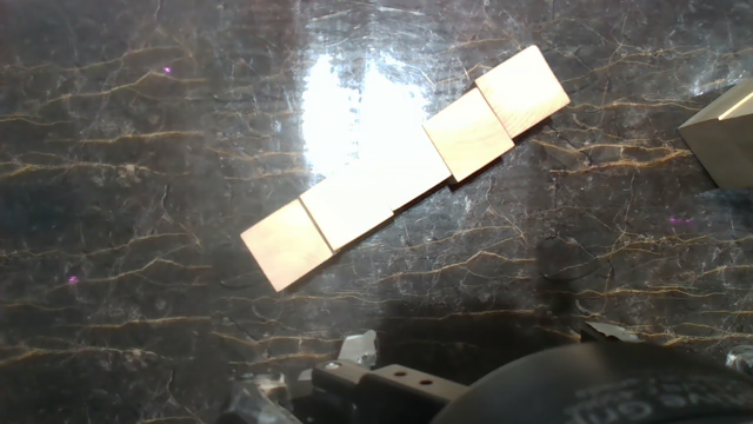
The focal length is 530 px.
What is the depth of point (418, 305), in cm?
42.7
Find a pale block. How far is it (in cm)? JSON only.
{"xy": [466, 131], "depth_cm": 37.3}
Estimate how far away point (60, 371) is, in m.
0.429
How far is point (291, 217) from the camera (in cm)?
37.6
